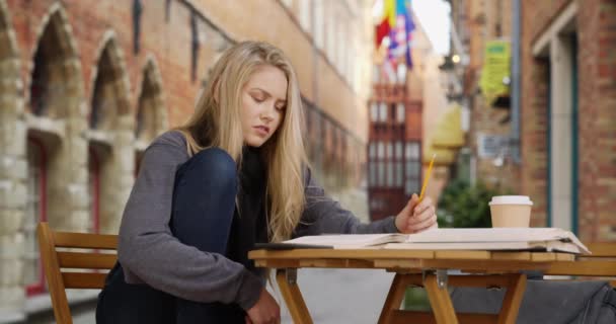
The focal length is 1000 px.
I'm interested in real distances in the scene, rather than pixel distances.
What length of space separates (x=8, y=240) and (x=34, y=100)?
1.03 m

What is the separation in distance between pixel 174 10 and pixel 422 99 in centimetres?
3054

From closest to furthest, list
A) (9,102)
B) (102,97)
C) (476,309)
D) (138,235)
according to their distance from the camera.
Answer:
(138,235), (476,309), (9,102), (102,97)

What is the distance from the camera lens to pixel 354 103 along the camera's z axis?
30344 mm

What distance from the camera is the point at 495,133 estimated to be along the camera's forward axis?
14797 mm

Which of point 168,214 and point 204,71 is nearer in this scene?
point 168,214

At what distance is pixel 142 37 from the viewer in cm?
789

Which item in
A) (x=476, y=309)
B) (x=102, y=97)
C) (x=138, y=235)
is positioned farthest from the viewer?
(x=102, y=97)

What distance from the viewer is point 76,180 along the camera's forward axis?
691 centimetres

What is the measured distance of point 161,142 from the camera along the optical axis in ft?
6.81

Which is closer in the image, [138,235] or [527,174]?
[138,235]

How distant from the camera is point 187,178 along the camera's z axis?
1946 mm

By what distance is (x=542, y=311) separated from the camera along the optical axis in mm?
2277

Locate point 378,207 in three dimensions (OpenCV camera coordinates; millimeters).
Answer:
(2404, 1539, 34062)

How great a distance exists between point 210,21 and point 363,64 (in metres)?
23.2

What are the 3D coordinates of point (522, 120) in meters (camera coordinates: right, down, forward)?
(2.13, -0.41, 9.93)

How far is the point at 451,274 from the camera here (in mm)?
2133

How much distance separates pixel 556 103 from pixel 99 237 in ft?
20.4

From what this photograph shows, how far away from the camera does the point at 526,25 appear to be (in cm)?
965

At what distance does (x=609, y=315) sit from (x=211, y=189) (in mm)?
960

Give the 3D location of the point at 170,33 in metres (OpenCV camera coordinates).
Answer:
(-1.17, -1.09, 8.52)

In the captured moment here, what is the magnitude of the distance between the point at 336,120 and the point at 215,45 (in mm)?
15915

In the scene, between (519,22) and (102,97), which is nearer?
(102,97)
